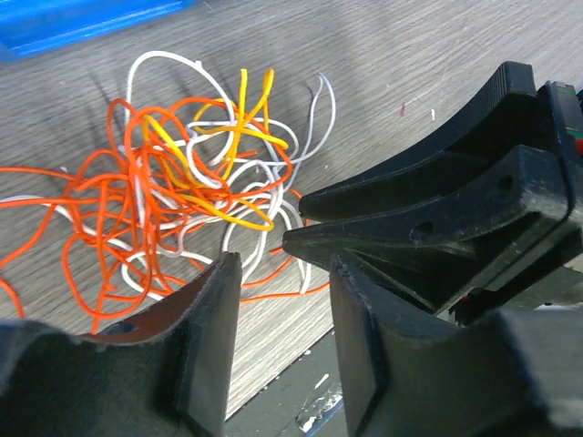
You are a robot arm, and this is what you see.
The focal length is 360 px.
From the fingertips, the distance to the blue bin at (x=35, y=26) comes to 11.6 cm.
